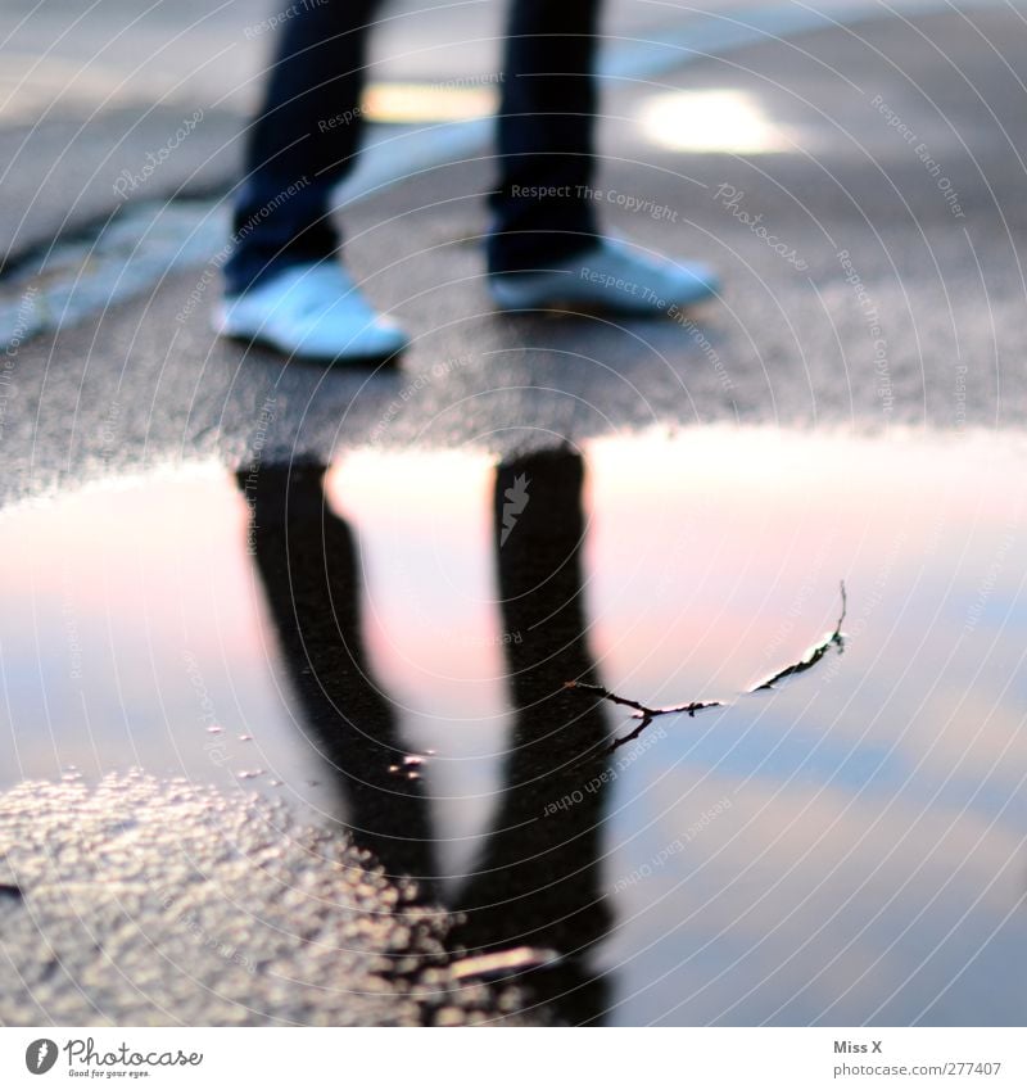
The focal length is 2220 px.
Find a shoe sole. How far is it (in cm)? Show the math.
Location: (597, 306)
Opposite edges: (494, 306), (715, 295)
Apparent size = √((715 - 494)² + (306 - 295)²) = 221 px
True size ≈ 23.2 cm
Depth = focal length × true size / apparent size = 2220 × 23.2 / 221 = 233.0 cm
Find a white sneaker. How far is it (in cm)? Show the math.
Location: (606, 283)
Opposite edges: (491, 288), (716, 280)
Apparent size = √((716 - 491)² + (288 - 280)²) = 225 px
True size ≈ 24.2 cm
Depth = focal length × true size / apparent size = 2220 × 24.2 / 225 = 238.8 cm
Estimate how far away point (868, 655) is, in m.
1.668
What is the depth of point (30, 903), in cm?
141.5
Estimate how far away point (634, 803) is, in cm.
150.7
